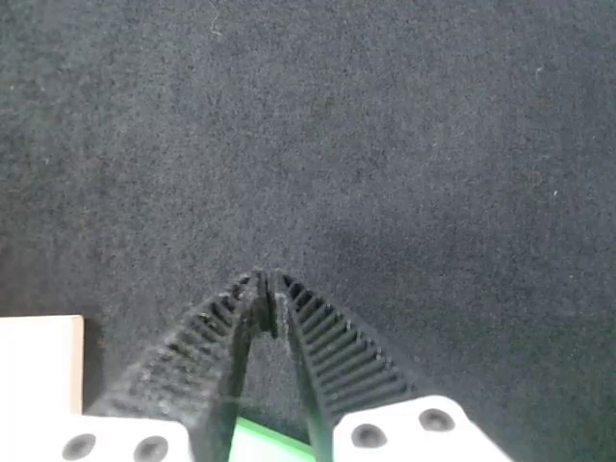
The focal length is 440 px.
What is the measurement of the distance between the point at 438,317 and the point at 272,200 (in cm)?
7.3

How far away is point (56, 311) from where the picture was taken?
15.8 centimetres

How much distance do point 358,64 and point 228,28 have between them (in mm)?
51

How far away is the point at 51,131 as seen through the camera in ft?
0.536

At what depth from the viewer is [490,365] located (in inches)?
6.11

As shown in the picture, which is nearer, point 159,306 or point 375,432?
point 375,432

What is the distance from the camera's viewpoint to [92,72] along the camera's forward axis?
0.165m

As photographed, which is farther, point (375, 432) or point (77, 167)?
point (77, 167)

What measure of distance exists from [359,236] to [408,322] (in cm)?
3.5

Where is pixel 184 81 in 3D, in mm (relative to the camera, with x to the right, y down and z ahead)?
(-44, -54, 165)

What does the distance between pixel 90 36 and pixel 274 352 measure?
13.7 centimetres

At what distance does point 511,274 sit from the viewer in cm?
15.8

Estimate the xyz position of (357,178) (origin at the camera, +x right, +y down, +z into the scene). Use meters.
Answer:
(0.020, -0.017, 0.161)

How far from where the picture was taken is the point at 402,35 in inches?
6.53

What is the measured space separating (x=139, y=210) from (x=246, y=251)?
43 mm

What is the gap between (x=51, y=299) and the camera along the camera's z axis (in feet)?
0.519

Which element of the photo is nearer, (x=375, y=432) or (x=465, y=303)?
(x=375, y=432)

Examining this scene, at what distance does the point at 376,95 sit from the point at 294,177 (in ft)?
0.144

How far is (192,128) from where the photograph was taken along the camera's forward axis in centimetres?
16.3

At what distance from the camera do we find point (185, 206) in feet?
0.529

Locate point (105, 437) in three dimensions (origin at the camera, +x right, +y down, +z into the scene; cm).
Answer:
(-3.2, 3.5, 7.2)
